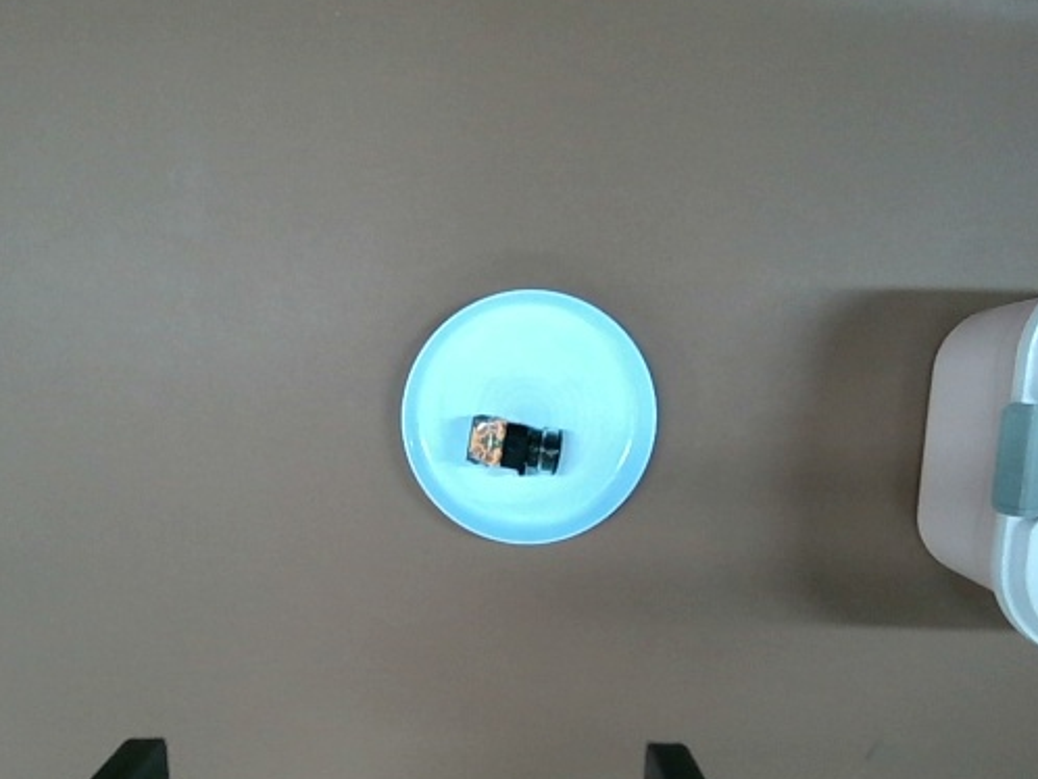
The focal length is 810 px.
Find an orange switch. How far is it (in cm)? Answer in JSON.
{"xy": [515, 444], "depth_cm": 57.8}
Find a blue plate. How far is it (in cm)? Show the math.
Location: (595, 371)
Endpoints: (401, 417), (657, 417)
Size in pixels = 657 − 401 = 256 px
Real size ≈ 18.8 cm
Distance from the camera = focal length × real size ÷ size in pixels = 810 × 18.8 ÷ 256 = 59.5 cm
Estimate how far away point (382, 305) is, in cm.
59.9
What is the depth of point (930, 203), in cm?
58.7
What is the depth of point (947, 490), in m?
0.566
